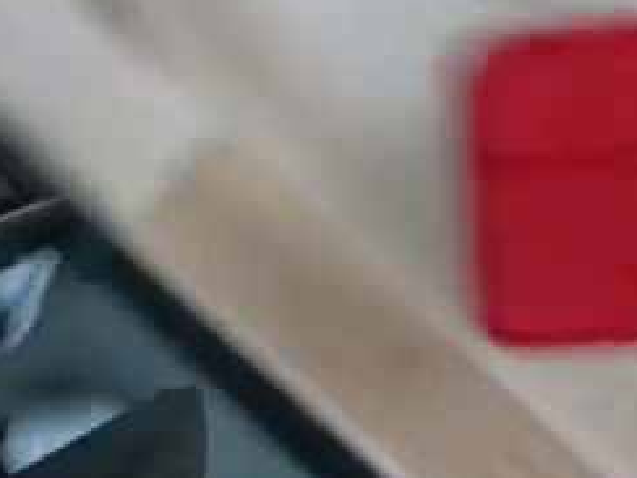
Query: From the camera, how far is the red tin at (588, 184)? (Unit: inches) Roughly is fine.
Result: 6
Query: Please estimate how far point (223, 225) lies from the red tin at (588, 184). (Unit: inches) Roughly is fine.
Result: 6
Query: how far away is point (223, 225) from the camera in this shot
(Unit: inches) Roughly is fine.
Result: 11
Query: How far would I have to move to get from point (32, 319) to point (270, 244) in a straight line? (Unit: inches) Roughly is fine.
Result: 4
